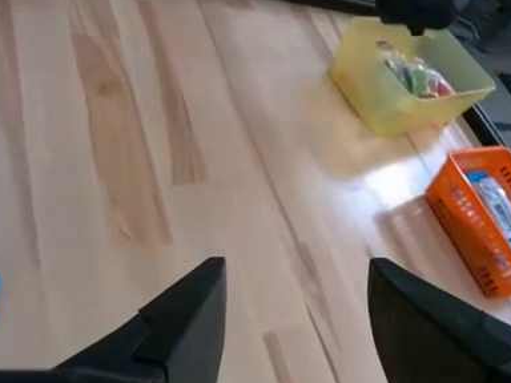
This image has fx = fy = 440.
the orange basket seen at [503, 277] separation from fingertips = 35.2 centimetres
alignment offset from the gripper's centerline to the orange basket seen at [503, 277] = 20.3 centimetres to the right and 14.0 centimetres down
